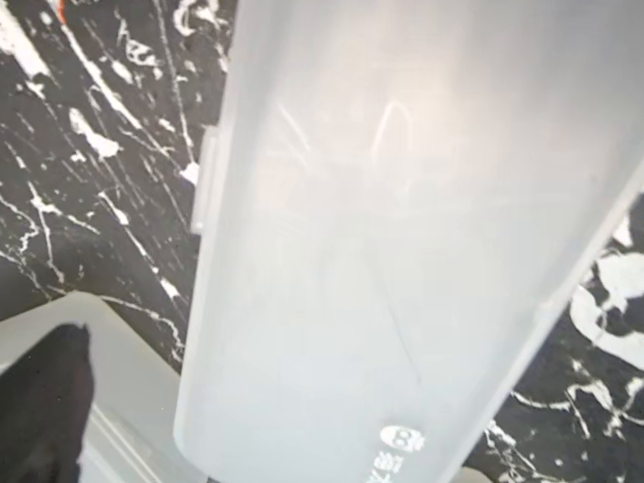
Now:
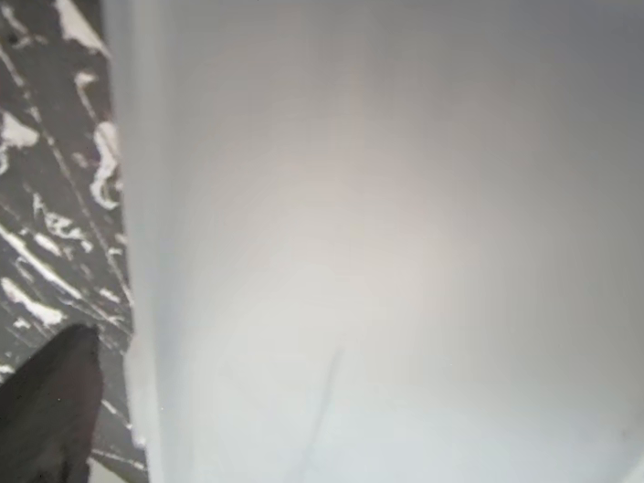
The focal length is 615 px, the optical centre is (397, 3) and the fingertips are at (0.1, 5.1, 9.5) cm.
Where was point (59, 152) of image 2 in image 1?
out of view
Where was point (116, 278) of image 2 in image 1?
[177, 106]
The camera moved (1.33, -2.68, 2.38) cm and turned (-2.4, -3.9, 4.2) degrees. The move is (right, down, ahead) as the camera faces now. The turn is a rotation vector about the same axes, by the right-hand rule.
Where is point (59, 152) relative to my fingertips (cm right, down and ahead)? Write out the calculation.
In image 1: out of view, so can't triangulate
Depth by eye ≈ 9.2 cm
Right of the camera = (x - centre x) × depth / focal length = (59 - 397) × 9.2 / 615 = -5.1 cm
Down from the camera = (y - centre y) × depth / focal length = (152 - 3) × 9.2 / 615 = 2.2 cm
From the fingertips = (right, down, depth) - fingertips = (-5.1, 2.2, 9.2) - (0.1, 5.1, 9.5) = (-5.2, -2.9, -0.3) cm
Would closing now pinch that exact spot? no
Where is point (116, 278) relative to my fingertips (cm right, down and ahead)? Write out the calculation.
In image 1: (177, 106)
Lens distortion: small
With the camera's turn undone = (177, 106) rotated by (2.4, 3.9, -4.2) degrees = (231, 92)
Parallax in y = 92 - 278 = -186 px
Pixels from centre = 92 - 3 = 89 px
Depth = (focal length × move down - pixels from centre × move ahead) / parallax = (615 × (-2.68) - 89 × 2.38) / (-186) = (-1648.2 - 211.82) / (-186) = -1860.02 / (-186) = 10.0 cm
Right of the camera ≈ -4.6 cm
Down from the camera ≈ 4.2 cm
From the fingertips = (right, down, depth) - fingertips = (-4.6, 4.2, 10.0) - (0.1, 5.1, 9.5) = (-4.7, -0.9, 0.5) cm
Would closing now pinch that exact spot? maybe
